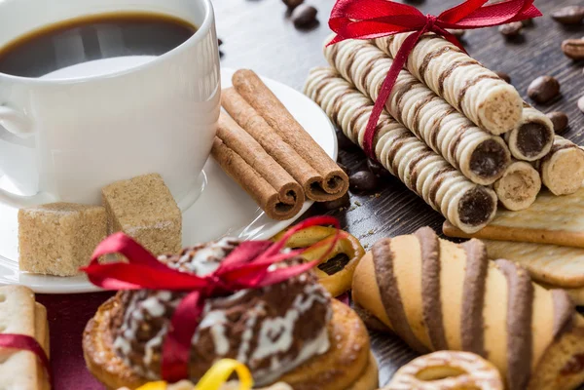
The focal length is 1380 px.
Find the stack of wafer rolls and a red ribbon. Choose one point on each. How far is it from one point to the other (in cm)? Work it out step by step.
Stack of wafer rolls: at (488, 105), depth: about 37.1 cm
Red ribbon: at (198, 287), depth: about 32.5 cm
Offset across the image: about 8.8 cm
Depth offset = 37.1 - 32.5 = 4.6 cm
Straight-line distance = sqrt(offset across the image^2 + depth offset^2) = sqrt(8.8^2 + 4.6^2) = 9.9 cm
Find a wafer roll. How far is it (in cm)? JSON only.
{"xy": [404, 154], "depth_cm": 40.3}
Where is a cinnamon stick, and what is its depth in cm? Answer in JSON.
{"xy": [291, 137], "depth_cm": 41.5}
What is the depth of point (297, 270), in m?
0.324
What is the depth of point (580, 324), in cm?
33.6
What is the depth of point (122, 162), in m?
0.381
